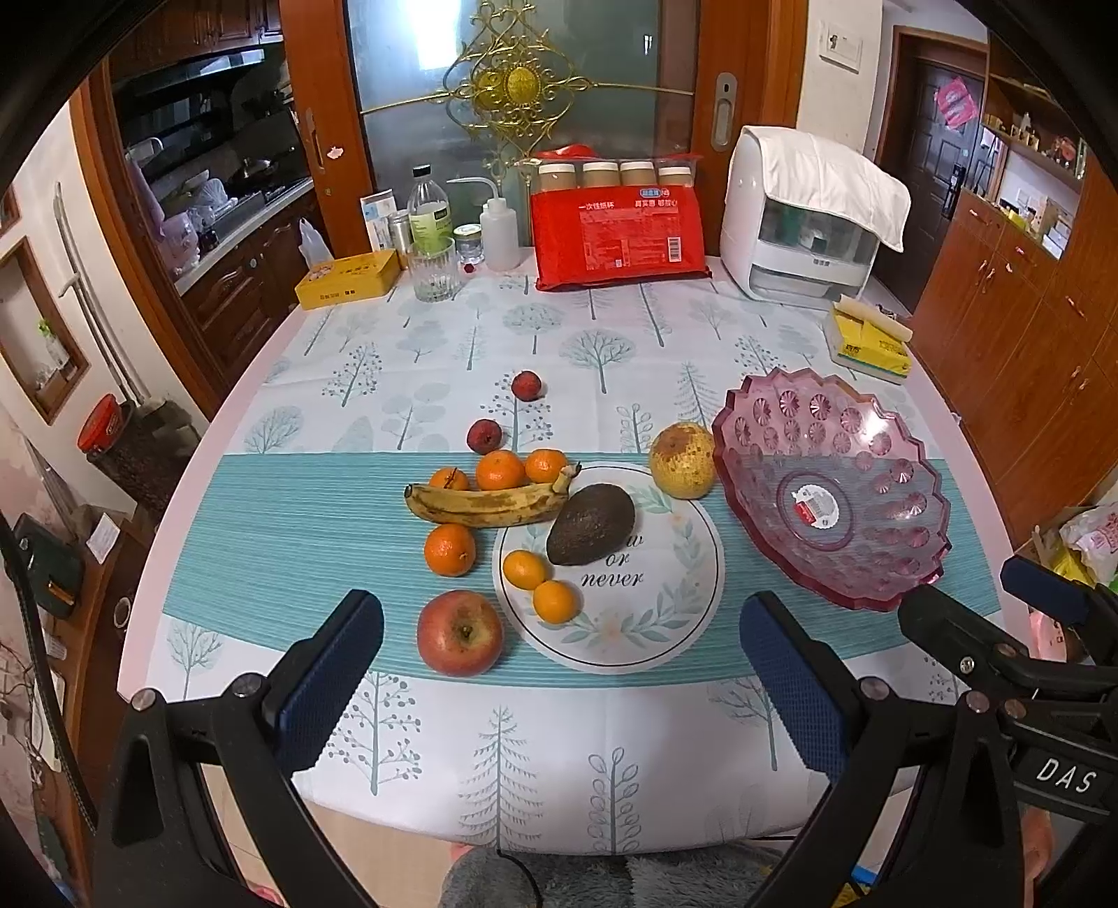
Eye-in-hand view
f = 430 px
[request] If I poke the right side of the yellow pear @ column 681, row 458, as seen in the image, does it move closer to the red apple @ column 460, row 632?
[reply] Yes
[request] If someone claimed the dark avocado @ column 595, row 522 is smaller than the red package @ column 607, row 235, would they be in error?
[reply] No
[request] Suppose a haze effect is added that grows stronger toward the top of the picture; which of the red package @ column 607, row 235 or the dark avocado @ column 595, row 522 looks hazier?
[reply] The red package
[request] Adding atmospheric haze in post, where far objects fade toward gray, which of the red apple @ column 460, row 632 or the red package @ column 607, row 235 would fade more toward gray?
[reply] The red package
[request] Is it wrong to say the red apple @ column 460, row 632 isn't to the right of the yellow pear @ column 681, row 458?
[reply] No
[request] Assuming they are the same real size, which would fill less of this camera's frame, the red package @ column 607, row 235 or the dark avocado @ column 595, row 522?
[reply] The red package
